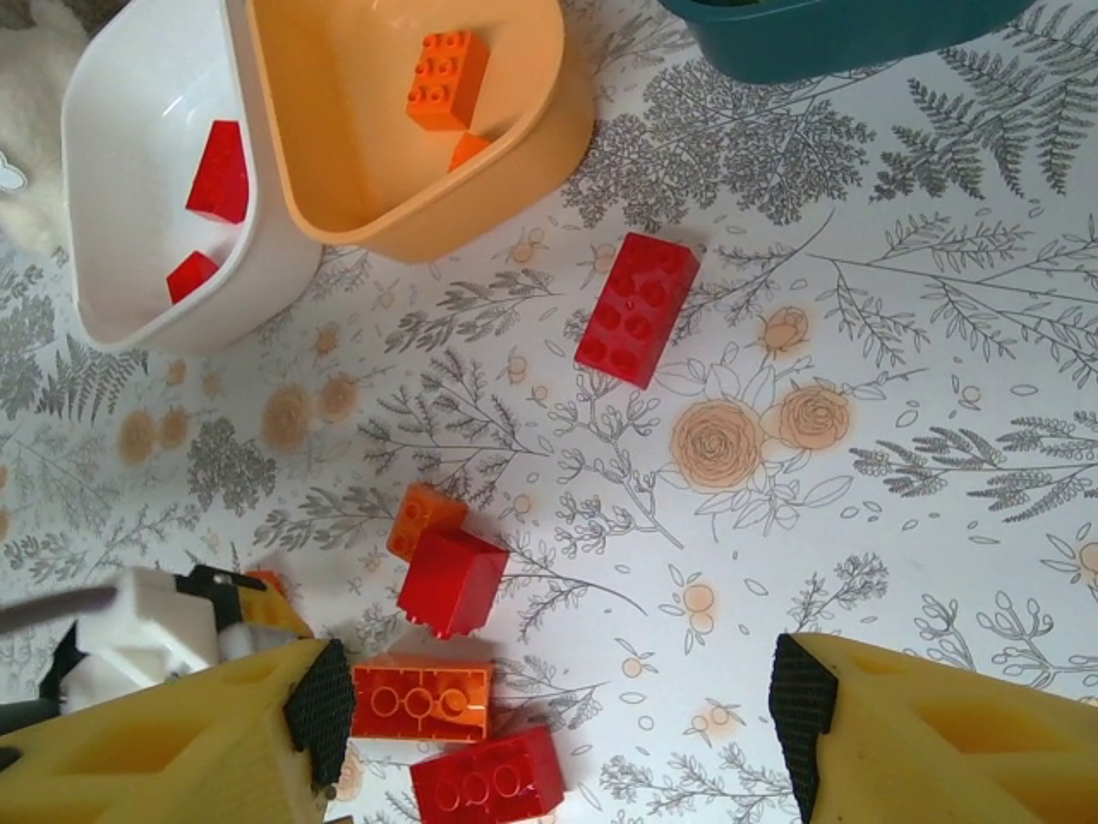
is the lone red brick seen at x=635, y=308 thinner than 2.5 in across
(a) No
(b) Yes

b

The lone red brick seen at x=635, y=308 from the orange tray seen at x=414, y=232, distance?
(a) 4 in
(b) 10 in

a

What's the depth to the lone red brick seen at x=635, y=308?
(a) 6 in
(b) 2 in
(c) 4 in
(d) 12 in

d

